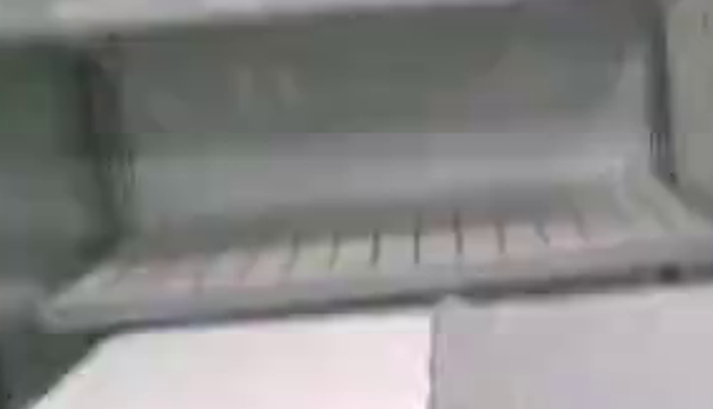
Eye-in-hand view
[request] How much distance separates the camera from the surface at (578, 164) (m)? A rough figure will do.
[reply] It's roughly 1.41 m from the lens.
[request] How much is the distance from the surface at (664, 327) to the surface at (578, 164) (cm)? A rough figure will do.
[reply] About 83 cm apart.
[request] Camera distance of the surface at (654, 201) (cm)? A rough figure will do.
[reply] 119 cm or so.
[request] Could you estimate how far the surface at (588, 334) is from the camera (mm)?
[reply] About 622 mm.
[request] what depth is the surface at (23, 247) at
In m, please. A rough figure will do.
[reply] Around 1.18 m.
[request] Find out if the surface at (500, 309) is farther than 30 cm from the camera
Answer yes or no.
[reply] yes
